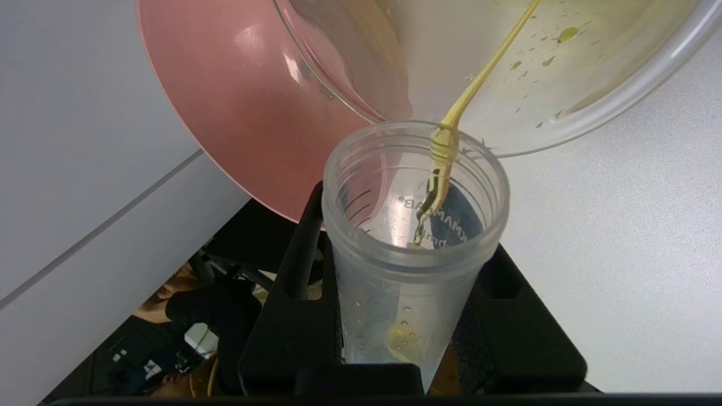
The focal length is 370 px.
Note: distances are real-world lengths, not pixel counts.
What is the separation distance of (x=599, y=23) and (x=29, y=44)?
281 millimetres

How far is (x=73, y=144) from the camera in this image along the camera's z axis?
0.824 feet

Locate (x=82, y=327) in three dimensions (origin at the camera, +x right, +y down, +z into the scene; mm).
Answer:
(-303, 141, 398)

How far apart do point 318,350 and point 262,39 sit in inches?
7.99

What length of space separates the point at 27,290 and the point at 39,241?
0.161 feet

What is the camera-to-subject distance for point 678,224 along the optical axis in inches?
7.05

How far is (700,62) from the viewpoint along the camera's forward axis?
0.134 m

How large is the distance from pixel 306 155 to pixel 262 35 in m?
0.078

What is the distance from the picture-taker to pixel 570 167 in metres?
0.192

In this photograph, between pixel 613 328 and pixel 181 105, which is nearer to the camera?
pixel 181 105

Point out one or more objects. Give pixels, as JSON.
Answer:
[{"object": "thin yellow stream", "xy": [479, 84]}, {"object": "yellow-pigment test tube", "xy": [414, 265]}]

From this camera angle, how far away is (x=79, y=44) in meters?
0.220

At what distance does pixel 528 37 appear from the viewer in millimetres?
162

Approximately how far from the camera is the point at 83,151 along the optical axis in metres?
0.261

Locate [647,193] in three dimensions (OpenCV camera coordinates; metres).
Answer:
(0.143, -0.003, 0.178)

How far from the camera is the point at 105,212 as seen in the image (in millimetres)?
312

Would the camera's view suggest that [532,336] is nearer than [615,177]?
Yes

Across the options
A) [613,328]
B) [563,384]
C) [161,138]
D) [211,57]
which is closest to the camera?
[563,384]
